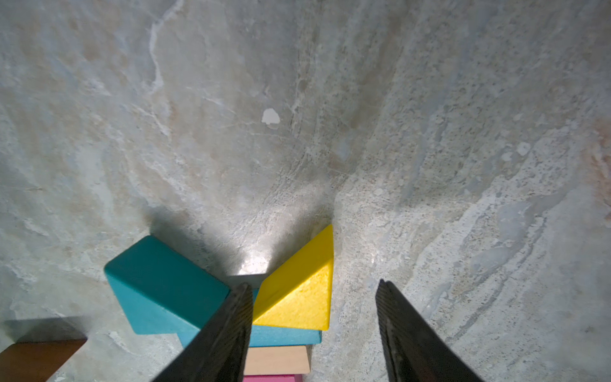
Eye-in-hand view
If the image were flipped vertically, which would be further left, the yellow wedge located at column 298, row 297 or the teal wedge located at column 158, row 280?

the teal wedge

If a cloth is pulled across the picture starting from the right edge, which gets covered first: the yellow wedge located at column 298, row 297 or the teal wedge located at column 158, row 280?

the yellow wedge

